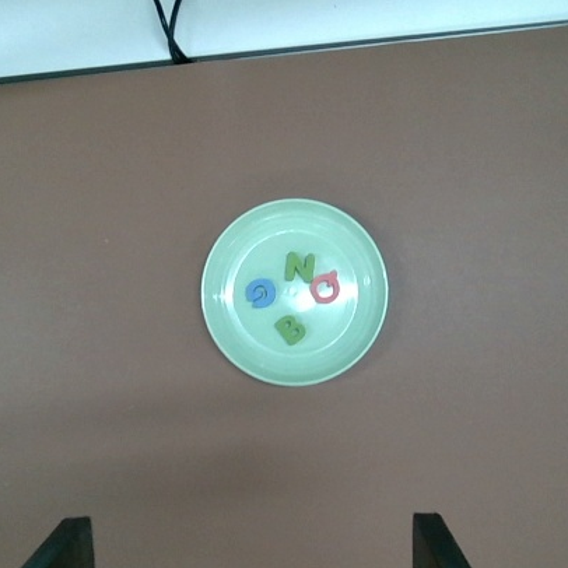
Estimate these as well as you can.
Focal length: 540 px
How much should the hand move in the plane normal to the approach direction to point right at the green plate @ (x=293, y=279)?
Answer: right 2.0 cm / up 6.1 cm
Estimate the camera's range to the green plate.
Answer: 59.4 cm
